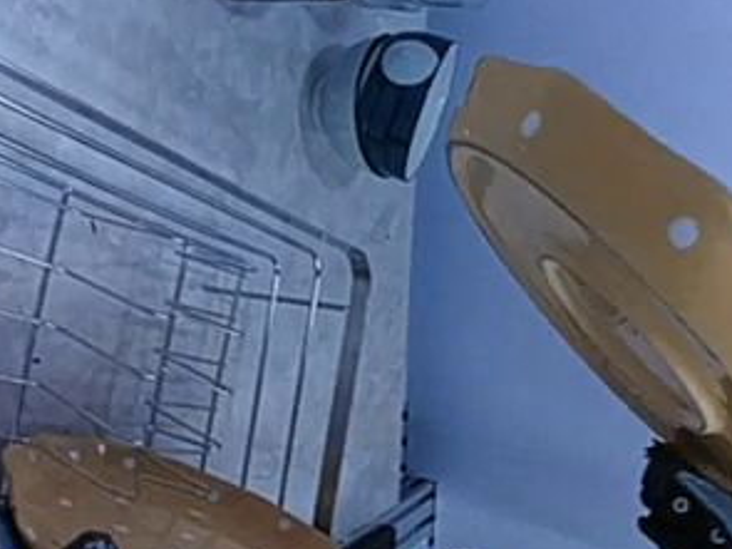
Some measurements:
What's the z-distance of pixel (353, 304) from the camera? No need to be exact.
approx. 78 cm

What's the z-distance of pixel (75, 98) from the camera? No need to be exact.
approx. 47 cm

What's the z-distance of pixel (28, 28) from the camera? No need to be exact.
approx. 43 cm

